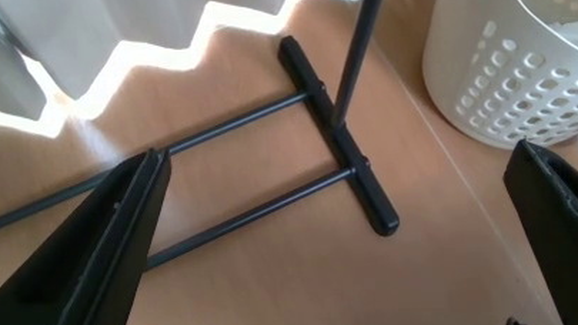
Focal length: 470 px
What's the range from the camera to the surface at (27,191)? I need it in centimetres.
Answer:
about 79.4 centimetres
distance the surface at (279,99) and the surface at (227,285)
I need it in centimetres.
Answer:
about 34.5 centimetres
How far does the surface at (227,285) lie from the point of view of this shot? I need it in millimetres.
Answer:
about 737 millimetres
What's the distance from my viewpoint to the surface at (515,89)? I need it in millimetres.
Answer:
about 648 millimetres
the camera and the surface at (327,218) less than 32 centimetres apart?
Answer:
no
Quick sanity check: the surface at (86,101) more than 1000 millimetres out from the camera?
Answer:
no
